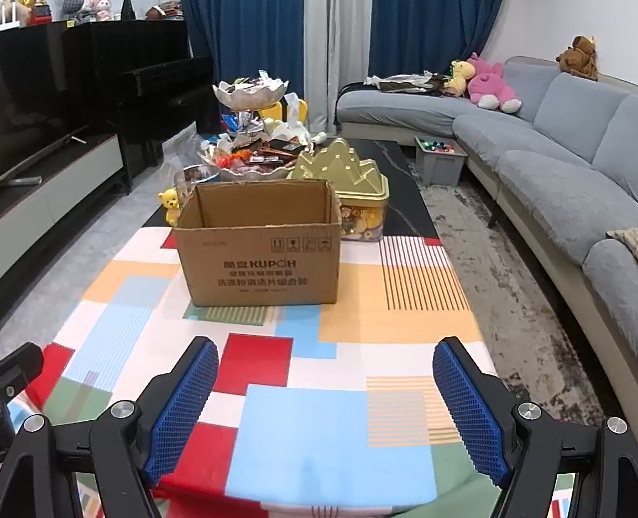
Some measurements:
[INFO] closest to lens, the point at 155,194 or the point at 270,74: point at 155,194
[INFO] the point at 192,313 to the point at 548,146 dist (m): 1.80
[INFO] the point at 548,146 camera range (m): 1.42
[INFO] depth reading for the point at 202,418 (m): 0.37
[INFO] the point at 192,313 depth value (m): 0.52
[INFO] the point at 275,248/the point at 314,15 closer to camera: point at 275,248
